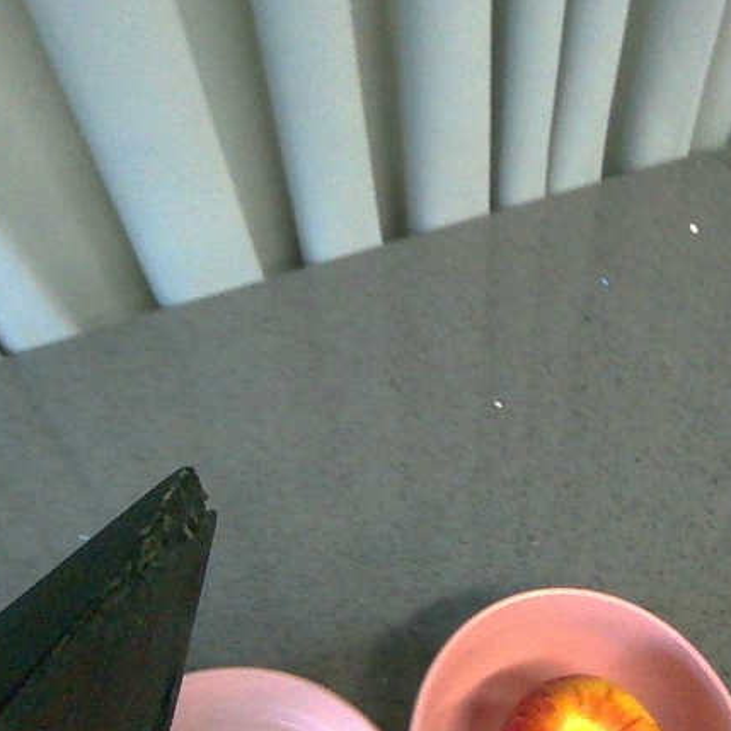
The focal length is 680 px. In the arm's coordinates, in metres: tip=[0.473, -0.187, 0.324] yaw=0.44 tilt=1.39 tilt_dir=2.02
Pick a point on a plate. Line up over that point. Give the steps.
Plate: at (256, 701)
Going straight down, the gripper lands: below the image
Offset right in the image: about -0.086 m
Offset up in the image: about 0.060 m
Image right, in the arm's axes = (cos(yaw), sin(yaw)) = (cos(0.44), sin(0.44)) = (0.905, 0.426)
Image up, in the arm's axes = (-sin(yaw), cos(yaw)) = (-0.426, 0.905)
Move = offset right * image right + offset up * image up = -0.086 * (0.905, 0.426) + 0.060 * (-0.426, 0.905) = (-0.103, 0.018) m
Goal = tip + move = (0.473, -0.187) + (-0.103, 0.018) = (0.370, -0.169) m
Distance to move = sqrt((-0.103)^2 + 0.018^2) = 0.105 m
Lined up before moving (within 0.02 m)? 0.105 >= 0.02, so no
